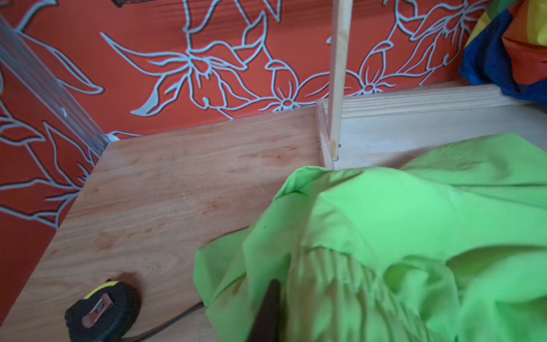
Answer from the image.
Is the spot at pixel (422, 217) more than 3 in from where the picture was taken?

yes

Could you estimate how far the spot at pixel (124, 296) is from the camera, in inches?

Close to 11.4 in.

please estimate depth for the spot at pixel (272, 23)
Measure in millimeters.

The depth is 447 mm.

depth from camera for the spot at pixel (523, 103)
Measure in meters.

Roughly 0.426 m.

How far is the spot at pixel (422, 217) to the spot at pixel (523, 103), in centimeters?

53.3 cm or so.

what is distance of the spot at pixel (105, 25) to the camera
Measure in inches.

It's roughly 16.6 in from the lens.

